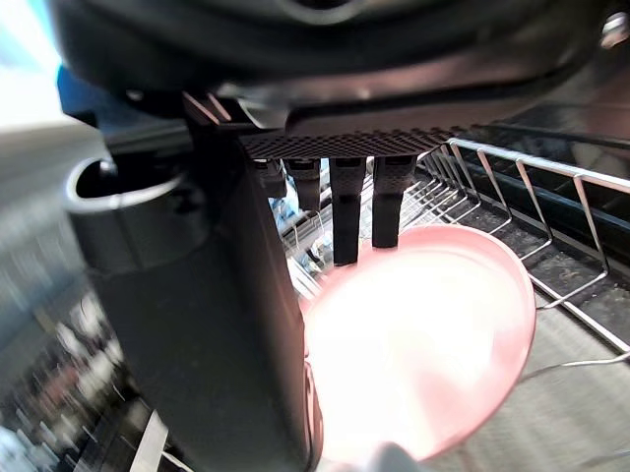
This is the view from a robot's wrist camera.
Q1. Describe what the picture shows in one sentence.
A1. A black gripper is close to a pink plate by a metal wire rack, with a blurry background on the left.

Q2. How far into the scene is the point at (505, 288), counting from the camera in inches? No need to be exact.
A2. 8 inches

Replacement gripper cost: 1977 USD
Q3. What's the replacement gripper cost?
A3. The replacement gripper costs 1977 USD.

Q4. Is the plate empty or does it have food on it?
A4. Empty, no food visible

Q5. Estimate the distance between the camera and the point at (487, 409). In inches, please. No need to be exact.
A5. 6 inches

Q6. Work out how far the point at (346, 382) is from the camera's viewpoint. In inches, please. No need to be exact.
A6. 9 inches

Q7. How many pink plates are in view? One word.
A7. One

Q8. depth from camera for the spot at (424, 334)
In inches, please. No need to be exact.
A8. 9 inches

